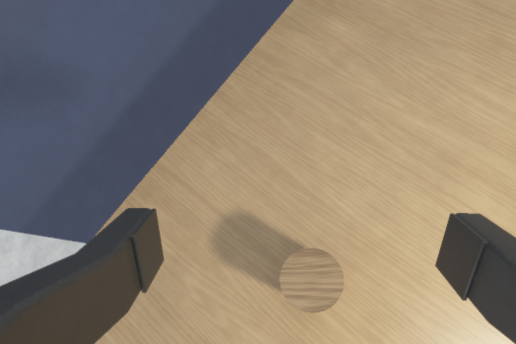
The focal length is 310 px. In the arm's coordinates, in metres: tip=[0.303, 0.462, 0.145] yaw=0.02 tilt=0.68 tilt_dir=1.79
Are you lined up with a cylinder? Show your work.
Cylinder: at (312, 280)
Where the gripper would land if it went straight down: (312, 263)
Offset right in the picture ≈ 0.000 m
Offset up in the picture ≈ -0.014 m
Picture right, in the arm's axes = (cos(yaw), sin(yaw)) = (cos(0.02), sin(0.02)) = (1.000, 0.020)
Picture up, in the arm's axes = (-sin(yaw), cos(yaw)) = (-0.020, 1.000)
Move = offset right × picture right + offset up × picture up = 0.000 × (1.000, 0.020) + (-0.014) × (-0.020, 1.000) = (0.000, -0.014) m
Target = tip + move = (0.303, 0.462) + (0.000, -0.014) = (0.303, 0.448) m
Length of the move = √(0.000² + (-0.014)²) = 0.014 m
Lined up (within 0.02 m)? 0.014 < 0.02, so yes
